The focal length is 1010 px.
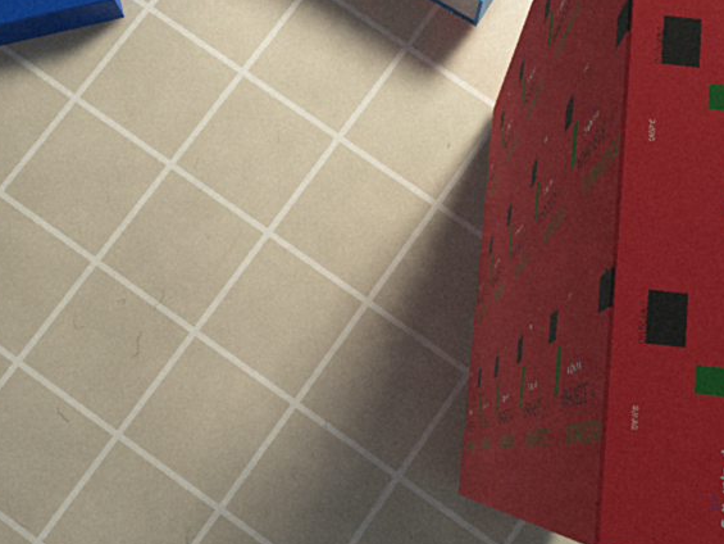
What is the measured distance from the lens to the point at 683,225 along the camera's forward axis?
20.1 centimetres

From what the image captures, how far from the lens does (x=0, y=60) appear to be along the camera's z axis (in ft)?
1.691

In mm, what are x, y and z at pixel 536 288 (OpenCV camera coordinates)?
(52, 5, 299)

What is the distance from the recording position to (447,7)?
519 mm

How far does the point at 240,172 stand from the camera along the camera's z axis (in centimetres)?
50.4

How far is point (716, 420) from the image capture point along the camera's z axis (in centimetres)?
19.4

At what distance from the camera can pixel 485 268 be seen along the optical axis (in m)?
0.463

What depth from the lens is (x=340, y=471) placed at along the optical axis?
0.478 metres

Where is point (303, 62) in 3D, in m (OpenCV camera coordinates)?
(-0.030, -0.106, 0.515)

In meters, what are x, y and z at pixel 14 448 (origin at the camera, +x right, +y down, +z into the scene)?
(-0.162, 0.082, 0.481)

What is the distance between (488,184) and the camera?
48.9cm

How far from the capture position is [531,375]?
0.955ft
